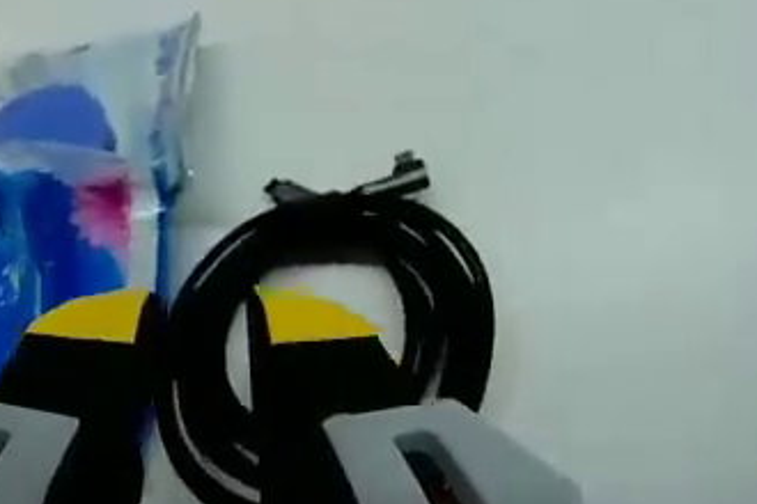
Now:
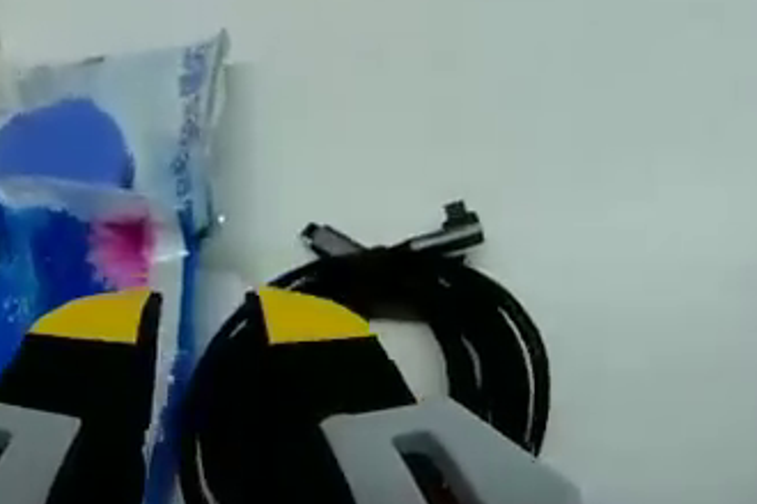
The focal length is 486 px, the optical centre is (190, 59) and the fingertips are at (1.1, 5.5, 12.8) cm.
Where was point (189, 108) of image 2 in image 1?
[164, 85]
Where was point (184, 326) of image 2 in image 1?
[160, 275]
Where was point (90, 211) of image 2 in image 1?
[74, 175]
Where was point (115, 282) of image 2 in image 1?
[99, 241]
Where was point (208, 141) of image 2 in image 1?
[180, 111]
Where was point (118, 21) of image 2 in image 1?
[102, 14]
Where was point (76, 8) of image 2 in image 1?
[64, 4]
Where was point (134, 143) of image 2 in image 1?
[116, 118]
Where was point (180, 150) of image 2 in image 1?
[156, 121]
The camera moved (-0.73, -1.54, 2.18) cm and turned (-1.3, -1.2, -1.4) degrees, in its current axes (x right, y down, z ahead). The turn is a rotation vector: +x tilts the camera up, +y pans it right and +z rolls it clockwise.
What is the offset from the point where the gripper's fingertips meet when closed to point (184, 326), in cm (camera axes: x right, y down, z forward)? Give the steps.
In image 1: (160, 275)
Lens distortion: too large to triangulate
Depth ≈ 15.2 cm
Right of the camera ≈ -0.2 cm
Down from the camera ≈ 9.4 cm
Offset = (right, down, depth) − fingertips = (-0.2, 9.4, 15.2) − (1.1, 5.5, 12.8) = (-1.3, 3.9, 2.4) cm
Would the fingertips close on that exact spot? no
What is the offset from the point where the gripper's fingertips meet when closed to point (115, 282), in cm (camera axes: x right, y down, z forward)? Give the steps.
In image 1: (99, 241)
Lens distortion: too large to triangulate
Depth ≈ 16.5 cm
Right of the camera ≈ -2.8 cm
Down from the camera ≈ 8.3 cm
Offset = (right, down, depth) − fingertips = (-2.8, 8.3, 16.5) − (1.1, 5.5, 12.8) = (-3.9, 2.8, 3.7) cm
Would the fingertips close on that exact spot? no
